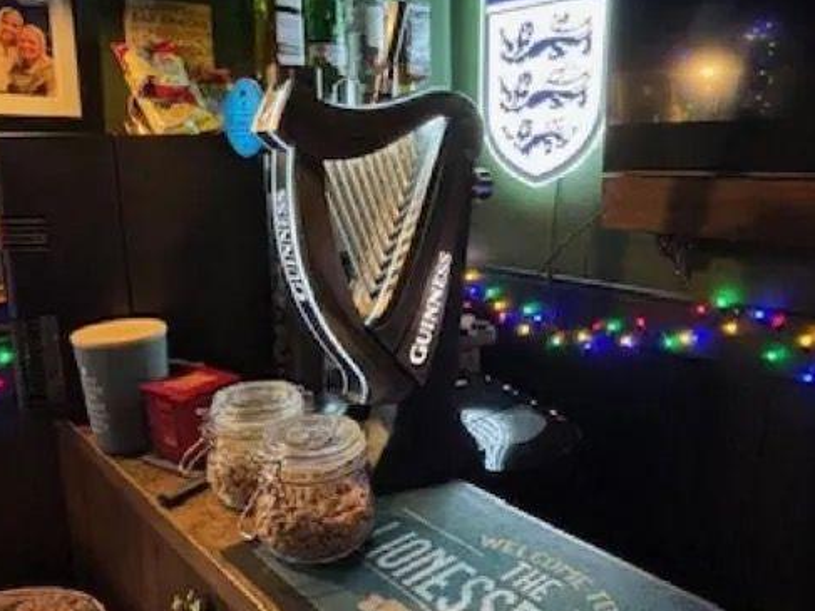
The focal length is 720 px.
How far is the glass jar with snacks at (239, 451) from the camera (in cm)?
114.4
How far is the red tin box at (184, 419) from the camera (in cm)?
130.8
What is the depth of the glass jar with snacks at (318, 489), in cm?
98.0
